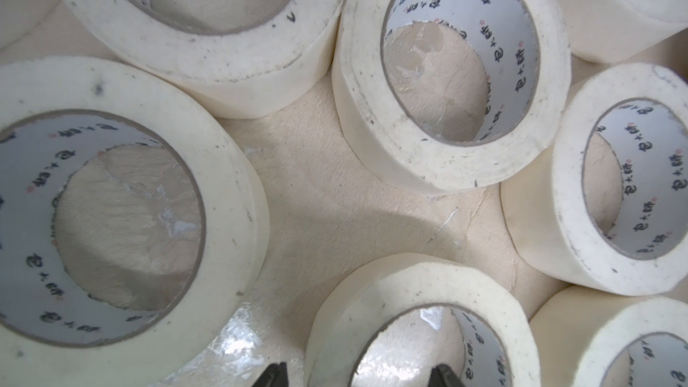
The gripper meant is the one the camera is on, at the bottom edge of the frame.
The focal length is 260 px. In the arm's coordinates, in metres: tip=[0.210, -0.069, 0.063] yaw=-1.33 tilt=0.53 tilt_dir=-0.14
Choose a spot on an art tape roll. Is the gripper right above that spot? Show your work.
Art tape roll: pixel (75, 106)
Going straight down, the gripper lands at: (358, 368)
Offset right in the image ≈ -0.101 m
Offset up in the image ≈ 0.093 m
Image right, in the arm's axes = (cos(yaw), sin(yaw)) = (cos(-1.33), sin(-1.33)) = (0.238, -0.971)
Image up, in the arm's axes = (-sin(yaw), cos(yaw)) = (0.971, 0.238)
Move = offset right × image right + offset up × image up = -0.101 × (0.238, -0.971) + 0.093 × (0.971, 0.238) = (0.066, 0.120) m
Goal = tip + move = (0.210, -0.069) + (0.066, 0.120) = (0.276, 0.051) m
Distance to move = √(0.066² + 0.120²) = 0.137 m
Lined up (within 0.02 m)? 0.137 ≥ 0.02, so no
